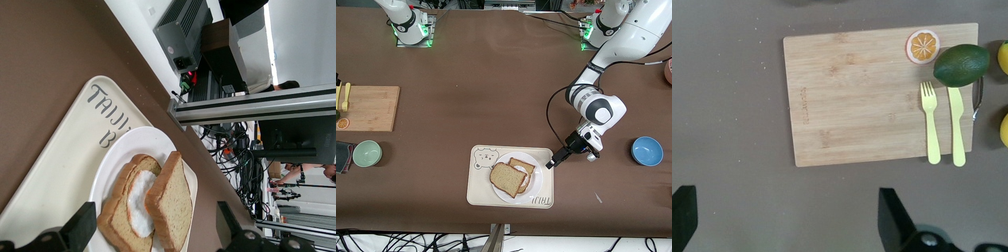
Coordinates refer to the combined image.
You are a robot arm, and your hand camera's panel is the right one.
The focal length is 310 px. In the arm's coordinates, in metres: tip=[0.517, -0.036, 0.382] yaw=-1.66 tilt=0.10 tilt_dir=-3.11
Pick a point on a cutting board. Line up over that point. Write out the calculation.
Cutting board: at (864, 97)
Spot straight below the gripper: (799, 71)
Offset right in the picture ≈ 0.113 m
Offset up in the picture ≈ -0.048 m
Picture right, in the arm's axes = (cos(yaw), sin(yaw)) = (cos(-1.66), sin(-1.66)) = (-0.089, -0.996)
Picture up, in the arm's axes = (-sin(yaw), cos(yaw)) = (0.996, -0.089)
Move = offset right × picture right + offset up × picture up = 0.113 × (-0.089, -0.996) + (-0.048) × (0.996, -0.089) = (-0.058, -0.108) m
Target = tip + move = (0.517, -0.036) + (-0.058, -0.108) = (0.459, -0.144) m
Length of the move = √((-0.058)² + (-0.108)²) = 0.123 m
Lined up before the move (within 0.02 m)? 0.123 ≥ 0.02, so no
